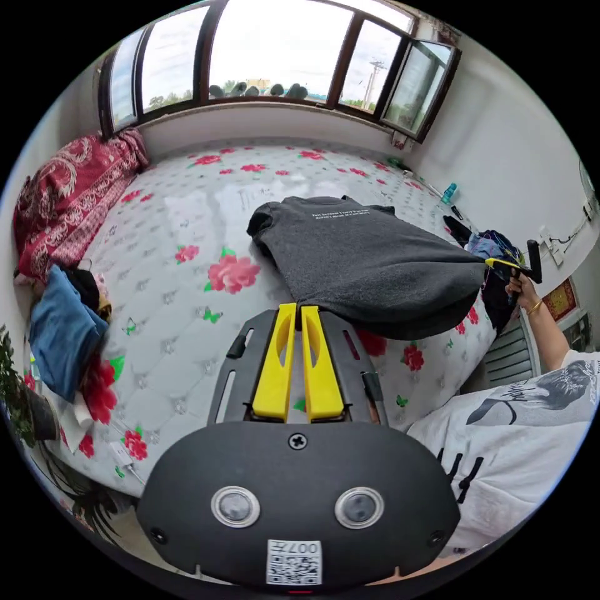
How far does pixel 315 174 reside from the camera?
34.20 inches

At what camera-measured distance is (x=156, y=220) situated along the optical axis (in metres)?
0.521

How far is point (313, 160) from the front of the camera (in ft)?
3.281

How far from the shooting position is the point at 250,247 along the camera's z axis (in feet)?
1.682

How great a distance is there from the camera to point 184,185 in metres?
0.658

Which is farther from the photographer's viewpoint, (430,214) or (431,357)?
(430,214)

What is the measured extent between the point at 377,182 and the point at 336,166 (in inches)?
12.35

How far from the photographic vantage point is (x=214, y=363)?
1.129 feet

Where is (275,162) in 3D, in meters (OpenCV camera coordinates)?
(-0.174, -0.892, 0.891)

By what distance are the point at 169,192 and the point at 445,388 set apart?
1396mm

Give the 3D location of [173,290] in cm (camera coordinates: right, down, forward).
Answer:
(-35.7, -3.7, 40.4)

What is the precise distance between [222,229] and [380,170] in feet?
4.923

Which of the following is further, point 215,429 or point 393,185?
point 393,185

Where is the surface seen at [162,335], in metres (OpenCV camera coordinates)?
(-0.344, 0.079, 0.344)

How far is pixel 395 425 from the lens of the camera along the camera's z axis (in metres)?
0.326

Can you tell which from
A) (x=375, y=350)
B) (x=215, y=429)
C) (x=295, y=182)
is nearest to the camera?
(x=215, y=429)

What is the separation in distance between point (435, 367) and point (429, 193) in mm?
1747

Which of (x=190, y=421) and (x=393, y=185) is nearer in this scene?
(x=190, y=421)

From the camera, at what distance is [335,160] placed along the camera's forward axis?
3.529 feet

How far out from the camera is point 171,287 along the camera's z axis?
40.6 cm

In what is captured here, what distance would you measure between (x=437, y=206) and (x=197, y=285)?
1.787 m

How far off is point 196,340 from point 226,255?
26.3 cm

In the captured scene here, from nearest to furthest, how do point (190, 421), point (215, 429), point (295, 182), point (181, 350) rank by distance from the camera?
point (215, 429)
point (190, 421)
point (181, 350)
point (295, 182)
